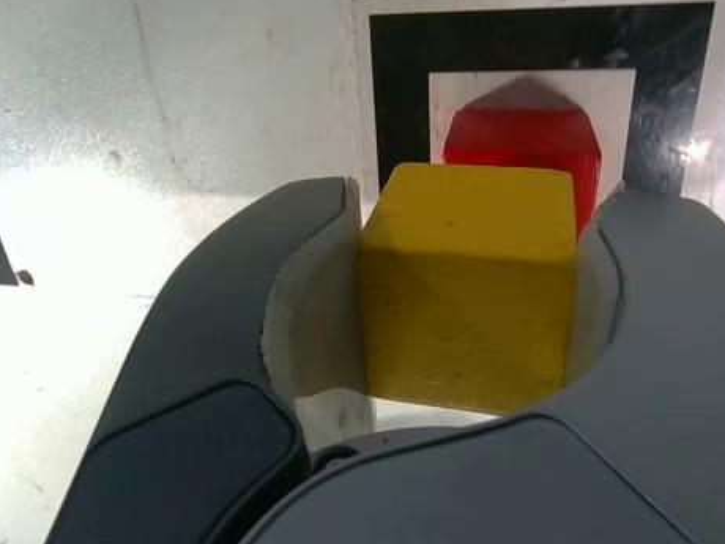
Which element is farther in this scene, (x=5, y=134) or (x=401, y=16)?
(x=5, y=134)

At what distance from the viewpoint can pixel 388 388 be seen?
0.123 metres

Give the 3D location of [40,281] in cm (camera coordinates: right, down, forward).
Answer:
(-14.3, 0.4, 27.2)

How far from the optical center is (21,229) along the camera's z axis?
25.9 centimetres

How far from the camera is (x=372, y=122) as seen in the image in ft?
0.662

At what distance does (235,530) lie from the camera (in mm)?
62

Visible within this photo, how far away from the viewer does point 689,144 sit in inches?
7.24

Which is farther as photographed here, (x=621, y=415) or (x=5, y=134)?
(x=5, y=134)

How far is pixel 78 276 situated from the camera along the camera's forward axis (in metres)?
0.265

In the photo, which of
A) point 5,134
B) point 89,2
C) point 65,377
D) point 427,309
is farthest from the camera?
point 65,377

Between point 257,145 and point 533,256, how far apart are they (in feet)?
0.446

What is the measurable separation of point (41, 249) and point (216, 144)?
103 millimetres

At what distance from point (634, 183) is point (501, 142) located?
6.0 centimetres

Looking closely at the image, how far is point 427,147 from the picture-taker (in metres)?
0.202

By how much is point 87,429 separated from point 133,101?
0.599 ft

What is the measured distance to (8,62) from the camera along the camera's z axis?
220mm

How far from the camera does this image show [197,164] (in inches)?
8.83

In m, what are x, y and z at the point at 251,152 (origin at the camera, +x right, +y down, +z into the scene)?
(-0.040, -0.043, 0.217)

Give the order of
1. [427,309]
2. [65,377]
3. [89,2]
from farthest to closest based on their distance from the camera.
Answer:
[65,377] > [89,2] > [427,309]

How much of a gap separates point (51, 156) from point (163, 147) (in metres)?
0.050

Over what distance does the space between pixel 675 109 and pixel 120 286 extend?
0.722 ft

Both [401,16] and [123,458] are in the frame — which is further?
[401,16]

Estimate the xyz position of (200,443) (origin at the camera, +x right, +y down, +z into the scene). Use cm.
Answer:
(-1.8, 1.9, 6.9)
